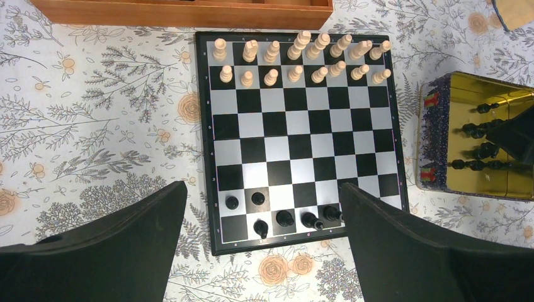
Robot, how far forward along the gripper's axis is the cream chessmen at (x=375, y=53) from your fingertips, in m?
0.276 m

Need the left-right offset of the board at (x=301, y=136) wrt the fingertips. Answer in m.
Right: 0.046 m

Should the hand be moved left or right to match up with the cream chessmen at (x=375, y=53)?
Right

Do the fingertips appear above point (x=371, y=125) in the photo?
No

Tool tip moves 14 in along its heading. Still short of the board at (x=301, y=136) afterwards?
No

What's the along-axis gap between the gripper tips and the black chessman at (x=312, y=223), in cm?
7.4 cm

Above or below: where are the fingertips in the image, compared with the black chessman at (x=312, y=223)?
Above

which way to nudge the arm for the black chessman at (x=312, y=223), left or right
Right

